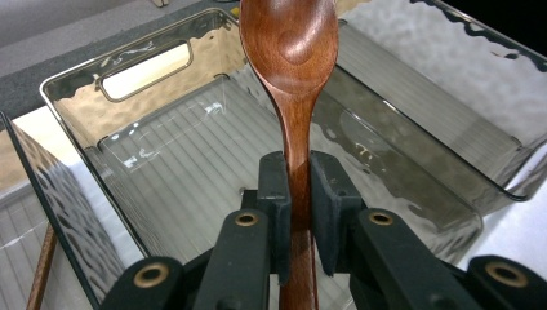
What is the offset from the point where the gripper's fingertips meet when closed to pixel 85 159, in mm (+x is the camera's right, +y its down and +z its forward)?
(-122, -5, 53)

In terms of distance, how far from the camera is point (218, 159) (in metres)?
0.254

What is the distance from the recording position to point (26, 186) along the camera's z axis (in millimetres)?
233

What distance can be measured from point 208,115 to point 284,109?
0.666ft

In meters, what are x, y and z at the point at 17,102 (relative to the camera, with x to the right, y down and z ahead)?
(-1.015, -0.208, 1.100)

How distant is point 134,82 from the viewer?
9.62 inches

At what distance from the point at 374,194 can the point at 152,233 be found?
7.31 inches

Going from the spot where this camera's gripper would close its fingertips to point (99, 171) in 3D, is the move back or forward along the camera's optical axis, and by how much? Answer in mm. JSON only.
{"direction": "forward", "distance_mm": 52}

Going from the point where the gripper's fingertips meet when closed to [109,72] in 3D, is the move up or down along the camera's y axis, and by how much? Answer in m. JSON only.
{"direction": "up", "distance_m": 0.074}

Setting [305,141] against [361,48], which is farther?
[361,48]

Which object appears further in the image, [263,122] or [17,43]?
[17,43]

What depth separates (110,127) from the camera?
256 mm

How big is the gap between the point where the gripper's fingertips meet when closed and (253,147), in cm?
15.2

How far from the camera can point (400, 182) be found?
0.227 metres

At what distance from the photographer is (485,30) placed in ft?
0.833

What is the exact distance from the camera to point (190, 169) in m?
0.248

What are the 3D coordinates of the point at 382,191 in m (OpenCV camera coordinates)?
(0.095, 0.032, 0.244)

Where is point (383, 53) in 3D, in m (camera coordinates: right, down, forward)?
(0.135, -0.125, 0.342)

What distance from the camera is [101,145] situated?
0.839 ft

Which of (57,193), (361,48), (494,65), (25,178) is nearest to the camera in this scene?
(57,193)

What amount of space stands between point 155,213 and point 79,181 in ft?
0.247

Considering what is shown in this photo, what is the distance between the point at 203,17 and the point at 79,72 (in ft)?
0.360

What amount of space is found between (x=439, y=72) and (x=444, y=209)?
186mm

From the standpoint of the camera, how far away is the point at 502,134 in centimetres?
28.4

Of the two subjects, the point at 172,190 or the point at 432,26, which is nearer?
the point at 172,190

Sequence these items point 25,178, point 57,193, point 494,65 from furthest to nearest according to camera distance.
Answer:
1. point 494,65
2. point 25,178
3. point 57,193
